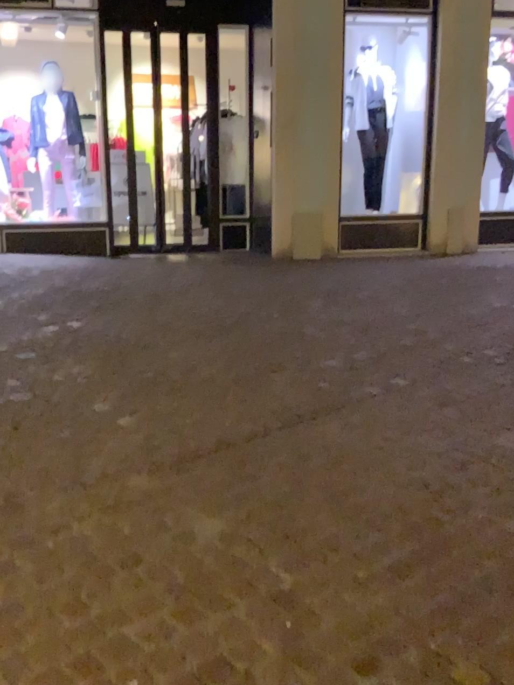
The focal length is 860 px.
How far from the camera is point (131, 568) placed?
2.53m

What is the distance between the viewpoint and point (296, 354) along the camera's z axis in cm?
463

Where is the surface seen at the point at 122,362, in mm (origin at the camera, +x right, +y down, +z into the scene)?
(-682, 99, 4354)

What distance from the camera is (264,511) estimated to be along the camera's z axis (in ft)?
9.65

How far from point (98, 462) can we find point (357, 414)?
1226 mm

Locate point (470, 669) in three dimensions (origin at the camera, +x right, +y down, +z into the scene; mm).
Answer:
(545, 834, 2193)

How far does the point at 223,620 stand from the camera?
2306 mm

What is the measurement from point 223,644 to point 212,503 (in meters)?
0.80

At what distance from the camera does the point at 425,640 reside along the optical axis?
90.3 inches

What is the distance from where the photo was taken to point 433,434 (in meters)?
3.68

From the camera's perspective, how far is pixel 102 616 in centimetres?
228

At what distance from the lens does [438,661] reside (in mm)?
2214

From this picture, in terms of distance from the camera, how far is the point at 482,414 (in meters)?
3.93

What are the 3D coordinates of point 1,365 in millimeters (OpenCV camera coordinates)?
(-1251, 115, 4174)
